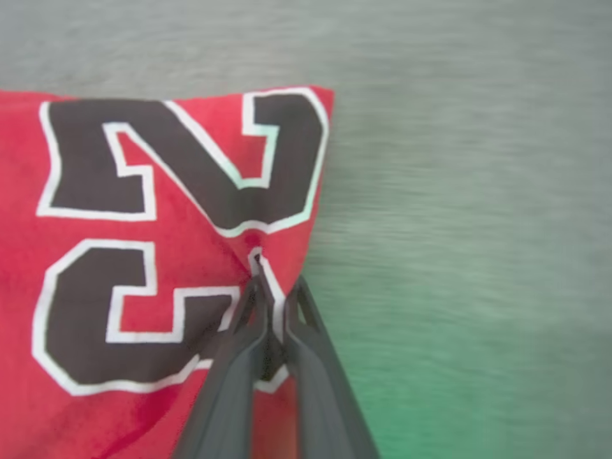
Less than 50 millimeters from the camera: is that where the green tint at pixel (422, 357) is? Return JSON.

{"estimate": false}

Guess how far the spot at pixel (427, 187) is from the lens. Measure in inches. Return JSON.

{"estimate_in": 4.0}

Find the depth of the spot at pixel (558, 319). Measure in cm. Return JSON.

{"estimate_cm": 10.0}

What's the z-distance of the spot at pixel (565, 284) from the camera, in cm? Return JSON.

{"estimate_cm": 10.1}

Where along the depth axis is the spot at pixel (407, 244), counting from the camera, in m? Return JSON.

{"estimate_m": 0.101}

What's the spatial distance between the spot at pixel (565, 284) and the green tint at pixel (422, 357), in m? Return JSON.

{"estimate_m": 0.047}

